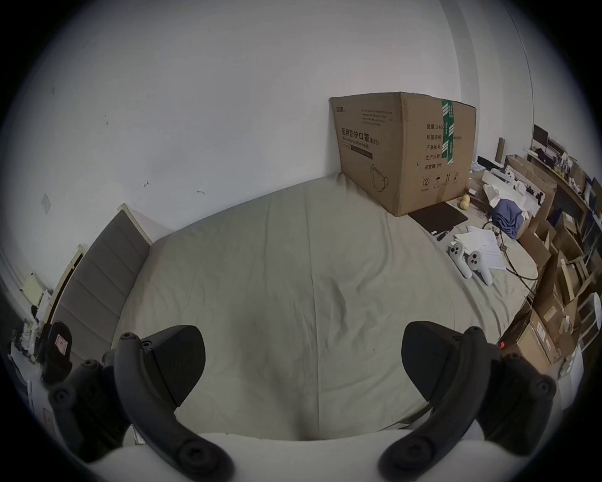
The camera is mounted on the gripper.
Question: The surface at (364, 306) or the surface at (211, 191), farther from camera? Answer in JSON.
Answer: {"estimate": "surface at (211, 191)"}

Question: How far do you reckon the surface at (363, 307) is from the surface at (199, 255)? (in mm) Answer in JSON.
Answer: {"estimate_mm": 745}

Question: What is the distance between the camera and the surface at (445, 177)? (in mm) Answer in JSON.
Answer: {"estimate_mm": 600}

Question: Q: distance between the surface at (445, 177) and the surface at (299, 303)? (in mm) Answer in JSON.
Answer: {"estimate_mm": 811}

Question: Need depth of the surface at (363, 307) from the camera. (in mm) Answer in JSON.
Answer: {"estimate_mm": 442}

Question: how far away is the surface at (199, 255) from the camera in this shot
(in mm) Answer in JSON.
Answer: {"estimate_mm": 774}

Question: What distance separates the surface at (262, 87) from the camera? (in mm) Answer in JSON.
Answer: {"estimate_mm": 713}

